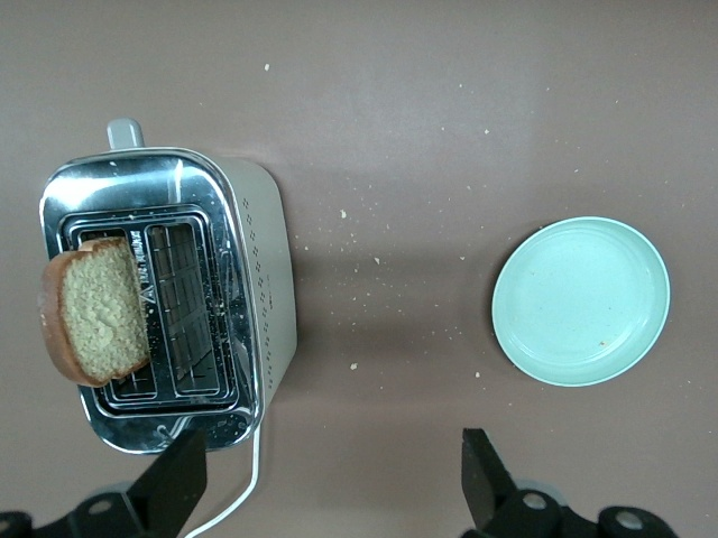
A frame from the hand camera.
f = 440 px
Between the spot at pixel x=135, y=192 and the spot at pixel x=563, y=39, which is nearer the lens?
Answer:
The closer one is the spot at pixel x=135, y=192.
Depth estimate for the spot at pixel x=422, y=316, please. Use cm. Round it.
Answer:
Close to 52cm.
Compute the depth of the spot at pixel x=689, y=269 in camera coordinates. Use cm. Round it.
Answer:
Looks like 50cm.
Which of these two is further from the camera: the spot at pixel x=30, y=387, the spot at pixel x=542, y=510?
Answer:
Looks like the spot at pixel x=30, y=387.
